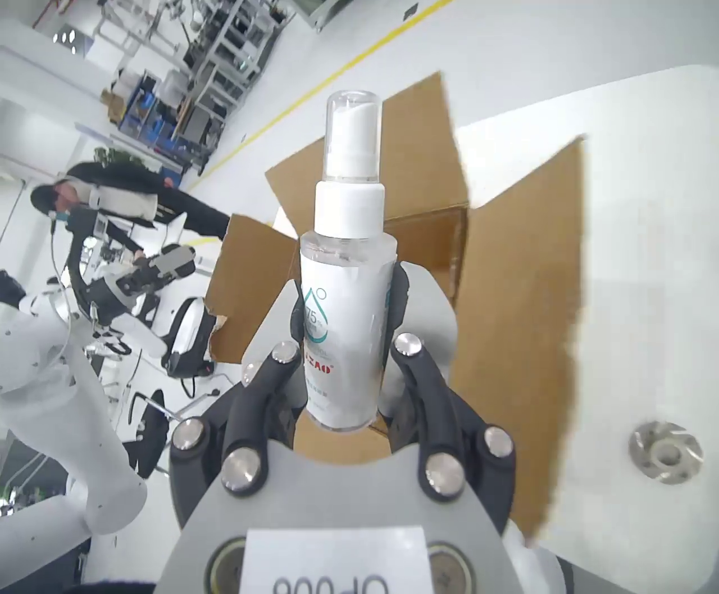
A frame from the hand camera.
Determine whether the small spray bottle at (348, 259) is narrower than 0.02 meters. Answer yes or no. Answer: no
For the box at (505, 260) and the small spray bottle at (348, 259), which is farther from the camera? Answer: the box
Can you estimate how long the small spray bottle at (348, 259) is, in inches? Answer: 5.6 inches
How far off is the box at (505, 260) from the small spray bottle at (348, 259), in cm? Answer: 14.6 centimeters
